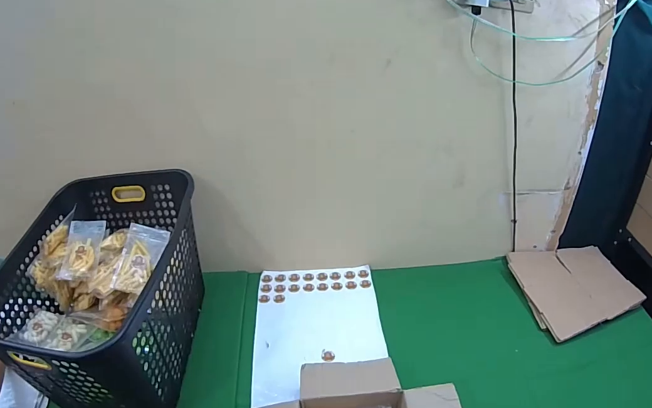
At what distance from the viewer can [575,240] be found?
1119 mm

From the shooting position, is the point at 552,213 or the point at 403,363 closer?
the point at 403,363

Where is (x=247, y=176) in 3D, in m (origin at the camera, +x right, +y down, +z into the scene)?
(-0.187, -0.065, 0.899)

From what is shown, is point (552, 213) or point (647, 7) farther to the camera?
point (552, 213)

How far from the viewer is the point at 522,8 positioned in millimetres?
714

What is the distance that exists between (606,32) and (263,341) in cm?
120.5

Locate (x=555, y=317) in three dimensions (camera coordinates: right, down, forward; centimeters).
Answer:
(62.6, 31.5, 88.7)

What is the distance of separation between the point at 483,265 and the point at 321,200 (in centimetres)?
56.3

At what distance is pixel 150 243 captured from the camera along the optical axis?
80.6 centimetres

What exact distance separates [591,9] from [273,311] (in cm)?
115.4

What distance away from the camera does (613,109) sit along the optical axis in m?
0.855

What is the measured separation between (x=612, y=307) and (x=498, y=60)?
78.9 centimetres

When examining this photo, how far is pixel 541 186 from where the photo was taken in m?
0.998

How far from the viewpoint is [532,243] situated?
1.131 meters

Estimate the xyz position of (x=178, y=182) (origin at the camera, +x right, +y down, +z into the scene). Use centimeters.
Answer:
(-36.6, -5.3, 90.5)

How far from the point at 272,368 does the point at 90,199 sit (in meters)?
0.669

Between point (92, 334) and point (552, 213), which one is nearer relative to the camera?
point (92, 334)

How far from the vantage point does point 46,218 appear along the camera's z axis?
30.56 inches

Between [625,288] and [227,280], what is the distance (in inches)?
49.06

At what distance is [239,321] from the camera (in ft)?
3.077

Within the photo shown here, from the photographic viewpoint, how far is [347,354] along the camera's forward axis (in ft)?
2.769
